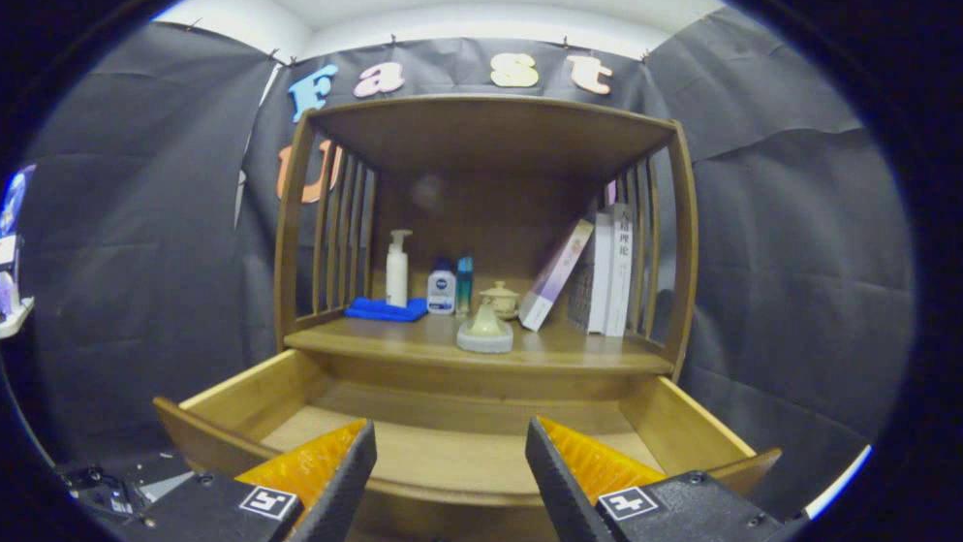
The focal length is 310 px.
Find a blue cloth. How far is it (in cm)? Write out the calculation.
Pixel: (372, 309)
Edge pixels: (347, 309), (426, 310)
Size in the image = √((426 - 347)² + (310 - 309)²) = 79 px
Real size ≈ 16.0 cm
Depth = focal length · real size / size in the image = 310 · 16.0 / 79 = 62.8 cm
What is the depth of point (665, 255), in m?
0.850
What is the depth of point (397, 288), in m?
0.643
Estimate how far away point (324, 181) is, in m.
0.482
